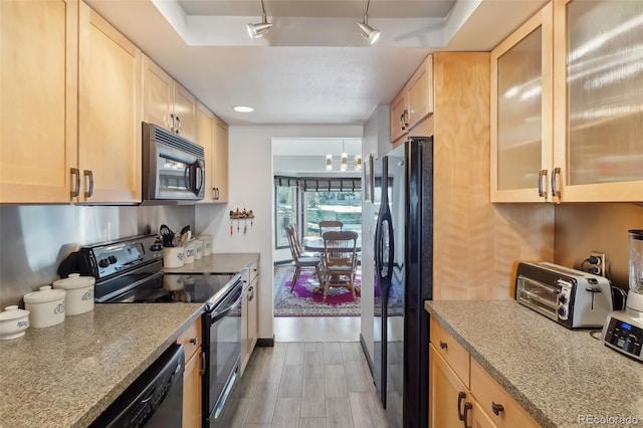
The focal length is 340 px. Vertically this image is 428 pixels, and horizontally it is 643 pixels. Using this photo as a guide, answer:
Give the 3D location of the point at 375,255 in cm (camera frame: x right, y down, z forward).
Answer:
(36, 28, 227)

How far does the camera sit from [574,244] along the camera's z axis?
1.63 metres

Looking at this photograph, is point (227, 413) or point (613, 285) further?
point (227, 413)

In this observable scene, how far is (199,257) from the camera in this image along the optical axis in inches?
117

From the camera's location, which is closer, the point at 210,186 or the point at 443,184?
the point at 443,184

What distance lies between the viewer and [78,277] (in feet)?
5.01

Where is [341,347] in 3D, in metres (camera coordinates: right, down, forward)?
(0.19, 1.29, 3.34)

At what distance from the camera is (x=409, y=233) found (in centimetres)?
175

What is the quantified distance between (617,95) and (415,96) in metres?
1.03

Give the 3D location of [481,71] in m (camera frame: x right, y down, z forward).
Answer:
(0.81, -0.72, 1.74)

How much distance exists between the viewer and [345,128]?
339 centimetres

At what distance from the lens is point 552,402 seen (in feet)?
2.81

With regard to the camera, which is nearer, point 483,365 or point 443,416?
point 483,365

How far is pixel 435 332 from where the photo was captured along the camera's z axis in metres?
1.64

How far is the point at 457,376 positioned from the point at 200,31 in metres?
1.88

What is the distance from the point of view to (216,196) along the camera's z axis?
292 cm

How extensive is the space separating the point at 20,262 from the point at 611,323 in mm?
2201

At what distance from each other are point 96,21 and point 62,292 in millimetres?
1081

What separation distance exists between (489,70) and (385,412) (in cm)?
214

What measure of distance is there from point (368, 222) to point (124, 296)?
6.35ft

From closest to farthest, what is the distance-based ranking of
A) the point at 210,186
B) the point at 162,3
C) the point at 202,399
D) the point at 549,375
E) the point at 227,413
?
1. the point at 549,375
2. the point at 162,3
3. the point at 202,399
4. the point at 227,413
5. the point at 210,186

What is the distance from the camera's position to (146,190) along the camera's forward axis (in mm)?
1694

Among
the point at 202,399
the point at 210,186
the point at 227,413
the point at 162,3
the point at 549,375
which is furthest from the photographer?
the point at 210,186
